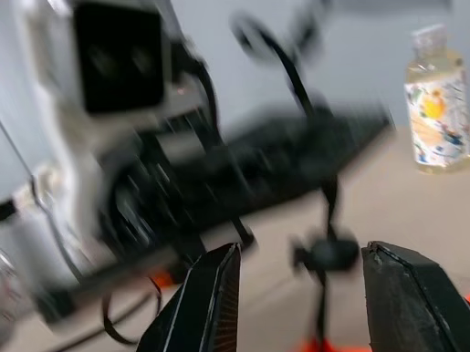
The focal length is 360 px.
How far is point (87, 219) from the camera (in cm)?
14.2
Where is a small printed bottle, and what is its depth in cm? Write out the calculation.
Pixel: (434, 75)
Edges: (430, 27), (443, 171)
Apparent span = √((443 - 430)² + (171 - 27)²) = 145 px
Actual span ≈ 17.0 cm
Depth = focal length × actual span / apparent span = 360 × 17.0 / 145 = 42.2 cm
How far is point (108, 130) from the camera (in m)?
0.143
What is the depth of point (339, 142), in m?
0.103
